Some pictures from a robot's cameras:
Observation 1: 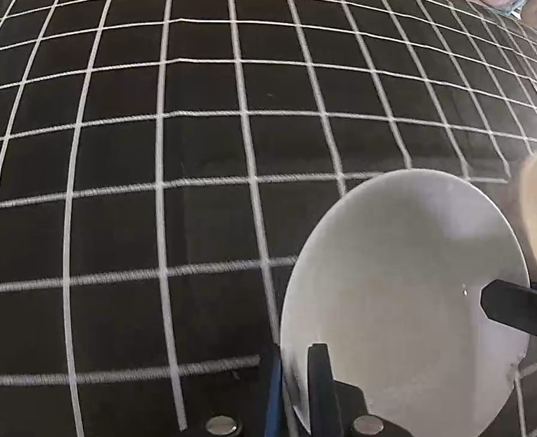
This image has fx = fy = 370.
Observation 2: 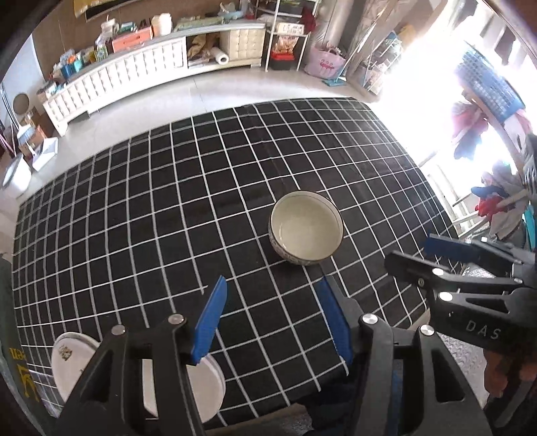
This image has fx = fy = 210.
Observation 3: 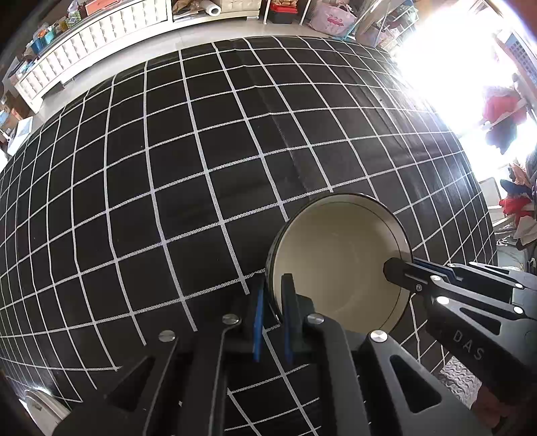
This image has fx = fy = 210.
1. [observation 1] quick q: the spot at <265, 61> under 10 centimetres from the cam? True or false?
False.
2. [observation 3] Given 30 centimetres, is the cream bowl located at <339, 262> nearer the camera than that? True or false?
True.
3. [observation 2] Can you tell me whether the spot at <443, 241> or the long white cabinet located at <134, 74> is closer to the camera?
The spot at <443, 241>.
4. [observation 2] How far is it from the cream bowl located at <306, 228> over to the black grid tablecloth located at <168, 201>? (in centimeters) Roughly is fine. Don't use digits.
Twenty-three centimetres.
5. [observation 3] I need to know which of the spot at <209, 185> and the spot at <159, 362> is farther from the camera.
The spot at <209, 185>.
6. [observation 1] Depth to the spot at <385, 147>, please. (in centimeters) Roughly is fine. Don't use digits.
Twenty-three centimetres.
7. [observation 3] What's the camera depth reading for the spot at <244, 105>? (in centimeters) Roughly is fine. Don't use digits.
Nineteen centimetres.
